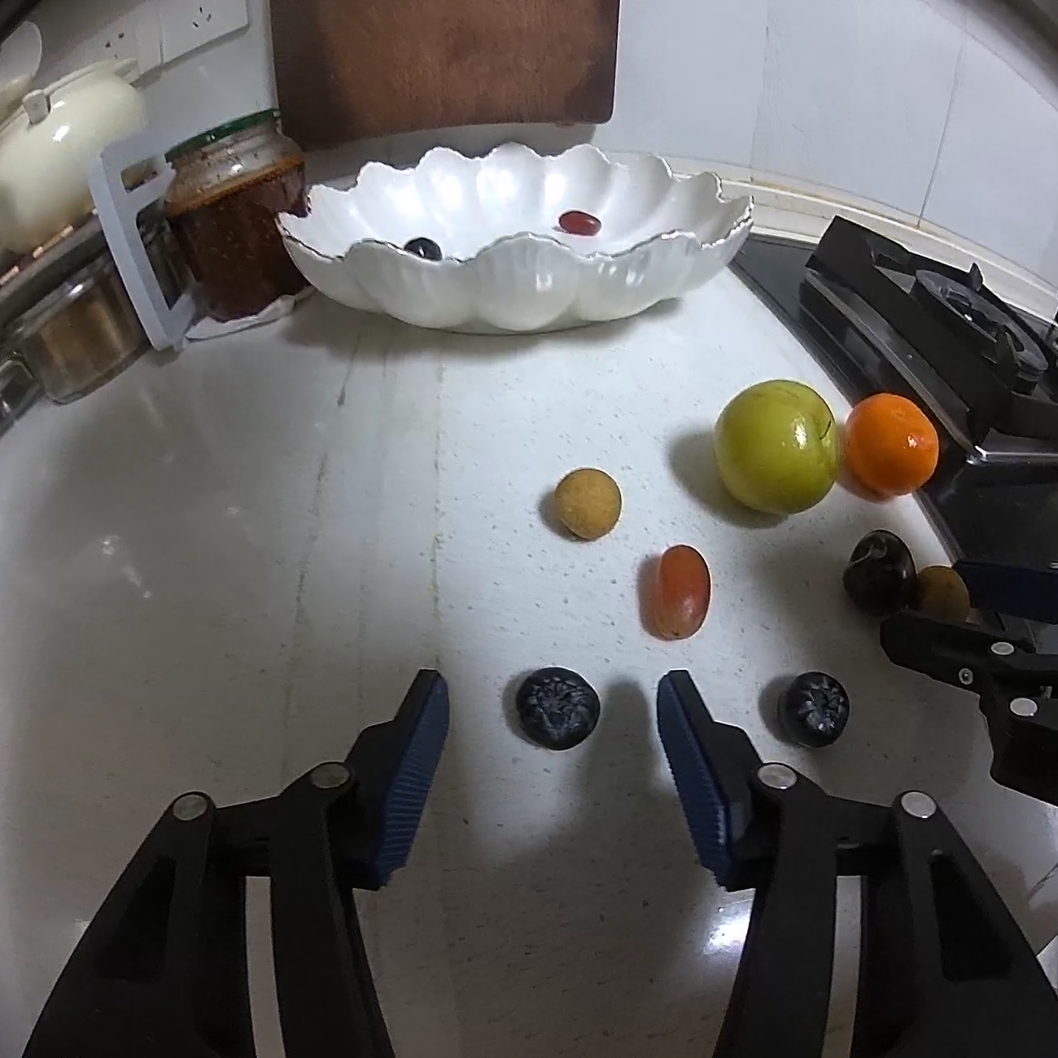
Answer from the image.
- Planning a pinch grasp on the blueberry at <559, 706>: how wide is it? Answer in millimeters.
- 22 millimeters
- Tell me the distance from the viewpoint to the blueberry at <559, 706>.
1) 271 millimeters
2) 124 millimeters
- 2
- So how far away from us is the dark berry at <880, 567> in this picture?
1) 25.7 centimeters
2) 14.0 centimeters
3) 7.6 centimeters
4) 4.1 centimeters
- 2
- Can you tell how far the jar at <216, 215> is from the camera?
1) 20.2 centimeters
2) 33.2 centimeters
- 1
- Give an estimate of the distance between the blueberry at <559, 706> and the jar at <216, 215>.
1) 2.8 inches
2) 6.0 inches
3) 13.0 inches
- 3
